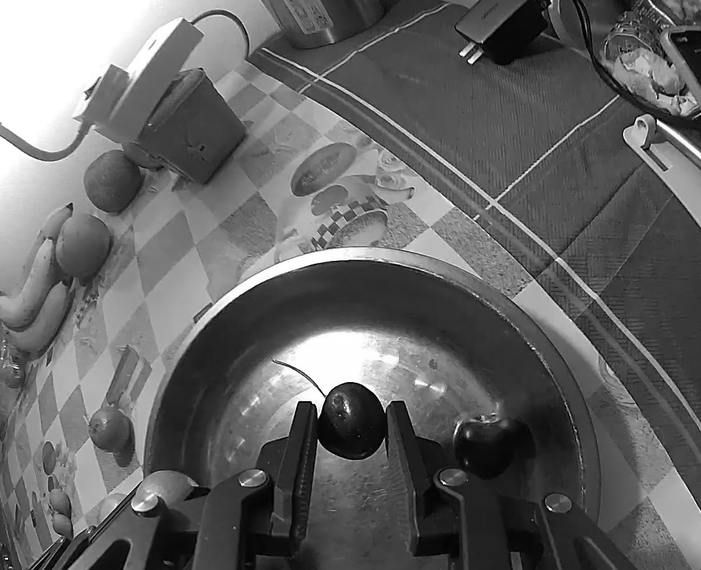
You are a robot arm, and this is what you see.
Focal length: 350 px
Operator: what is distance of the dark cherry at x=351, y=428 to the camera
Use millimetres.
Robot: 110 mm.
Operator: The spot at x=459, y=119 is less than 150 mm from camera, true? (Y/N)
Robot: N.
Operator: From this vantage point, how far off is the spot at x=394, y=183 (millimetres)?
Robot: 216 mm.
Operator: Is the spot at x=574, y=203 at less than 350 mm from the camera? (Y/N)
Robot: Y.
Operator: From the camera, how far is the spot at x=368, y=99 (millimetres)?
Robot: 262 mm.
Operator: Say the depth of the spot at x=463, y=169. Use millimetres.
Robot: 204 mm.
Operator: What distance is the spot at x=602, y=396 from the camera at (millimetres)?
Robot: 128 mm.
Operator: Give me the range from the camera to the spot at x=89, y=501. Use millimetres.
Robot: 220 mm.
